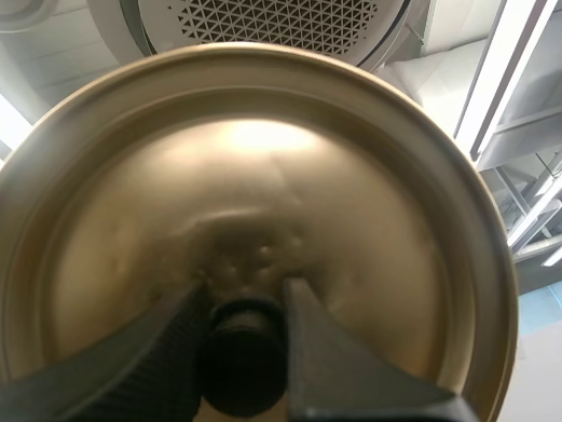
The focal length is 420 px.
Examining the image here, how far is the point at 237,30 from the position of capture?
107.4 cm

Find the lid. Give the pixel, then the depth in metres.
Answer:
(268, 169), 0.140 metres

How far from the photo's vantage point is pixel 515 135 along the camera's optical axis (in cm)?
255.9

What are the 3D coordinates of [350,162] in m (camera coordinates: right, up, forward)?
(0.023, 0.016, 0.140)

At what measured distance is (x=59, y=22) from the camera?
5.889 ft

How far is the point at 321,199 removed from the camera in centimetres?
14.1

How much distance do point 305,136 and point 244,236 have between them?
39 millimetres

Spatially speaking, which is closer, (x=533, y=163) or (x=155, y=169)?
(x=155, y=169)

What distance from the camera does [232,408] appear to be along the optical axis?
11.8 cm

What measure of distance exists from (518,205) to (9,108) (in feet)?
14.62

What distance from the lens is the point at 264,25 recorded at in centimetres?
108.0

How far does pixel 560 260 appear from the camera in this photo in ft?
18.10

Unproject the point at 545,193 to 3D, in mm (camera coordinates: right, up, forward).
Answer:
(2439, 159, 3755)

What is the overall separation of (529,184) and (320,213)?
4.93m

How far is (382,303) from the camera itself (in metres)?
0.14

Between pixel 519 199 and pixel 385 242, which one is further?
pixel 519 199

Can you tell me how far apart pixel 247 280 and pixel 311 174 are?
4.2 centimetres

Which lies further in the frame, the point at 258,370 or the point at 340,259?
the point at 340,259
